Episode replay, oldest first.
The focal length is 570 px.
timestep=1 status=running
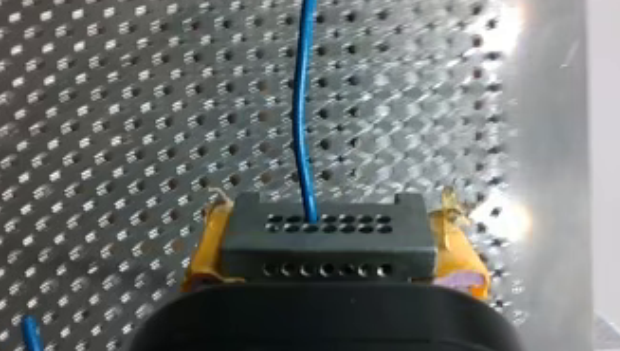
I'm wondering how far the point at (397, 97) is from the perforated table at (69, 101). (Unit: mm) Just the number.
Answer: 209
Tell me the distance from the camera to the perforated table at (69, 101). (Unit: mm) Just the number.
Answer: 369
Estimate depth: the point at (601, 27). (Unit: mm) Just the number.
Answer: 370
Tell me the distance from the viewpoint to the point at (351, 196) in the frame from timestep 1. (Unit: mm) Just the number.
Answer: 367
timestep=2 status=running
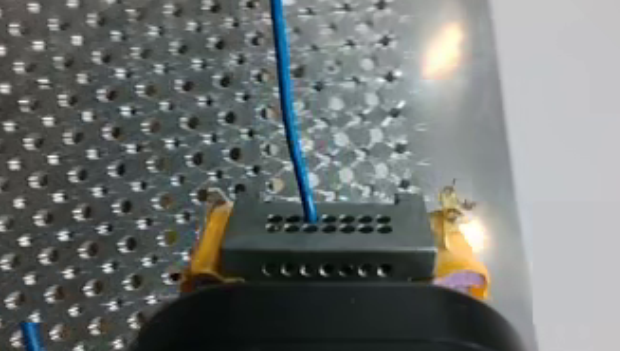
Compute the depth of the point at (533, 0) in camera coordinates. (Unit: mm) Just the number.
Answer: 328
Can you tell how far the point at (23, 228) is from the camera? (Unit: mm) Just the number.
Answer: 300
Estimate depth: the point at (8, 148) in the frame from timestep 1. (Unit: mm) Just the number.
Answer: 370
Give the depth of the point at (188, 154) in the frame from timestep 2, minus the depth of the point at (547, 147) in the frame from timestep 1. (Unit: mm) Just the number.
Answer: -58
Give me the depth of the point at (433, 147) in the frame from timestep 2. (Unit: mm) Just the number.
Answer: 313
